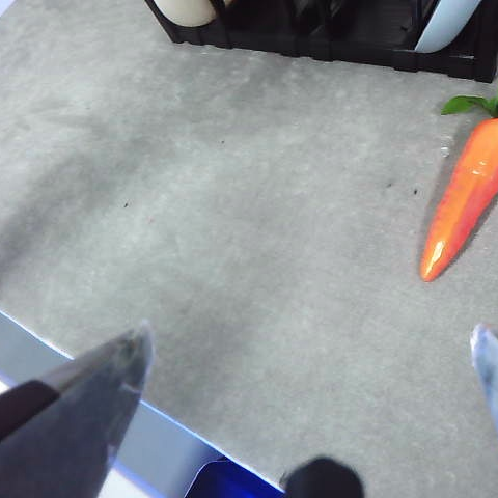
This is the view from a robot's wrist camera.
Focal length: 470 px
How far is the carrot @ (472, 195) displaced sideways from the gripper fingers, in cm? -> right 11.9 cm
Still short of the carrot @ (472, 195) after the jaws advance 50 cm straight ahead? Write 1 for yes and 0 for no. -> 0
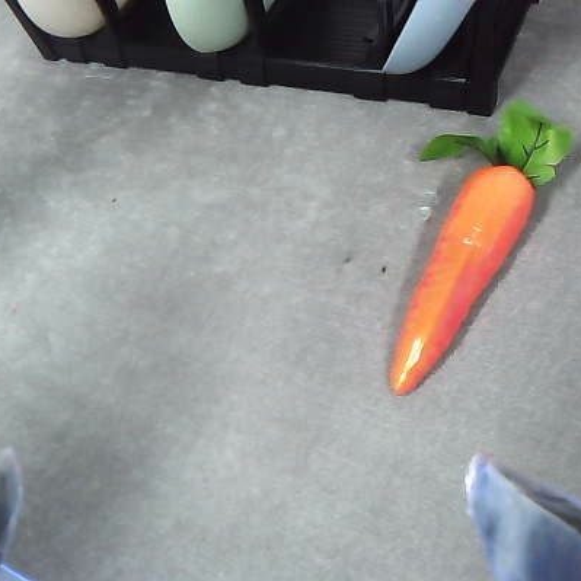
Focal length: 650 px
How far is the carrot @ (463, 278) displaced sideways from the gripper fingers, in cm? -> right 11.7 cm
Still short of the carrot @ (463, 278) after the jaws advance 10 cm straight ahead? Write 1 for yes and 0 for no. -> 1
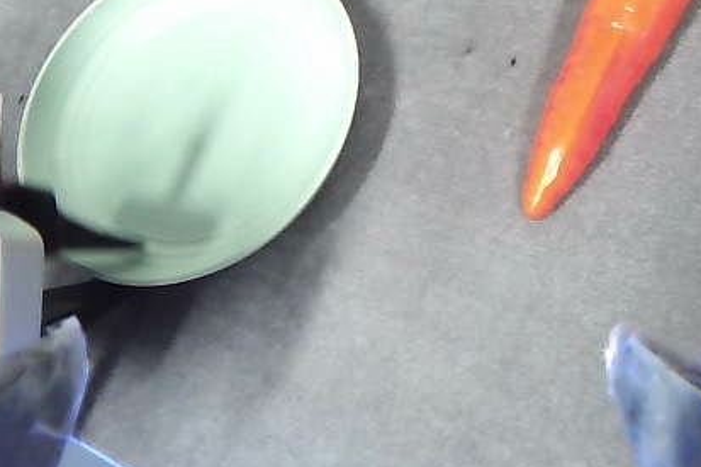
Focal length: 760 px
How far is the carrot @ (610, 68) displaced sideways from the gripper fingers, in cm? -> right 11.1 cm
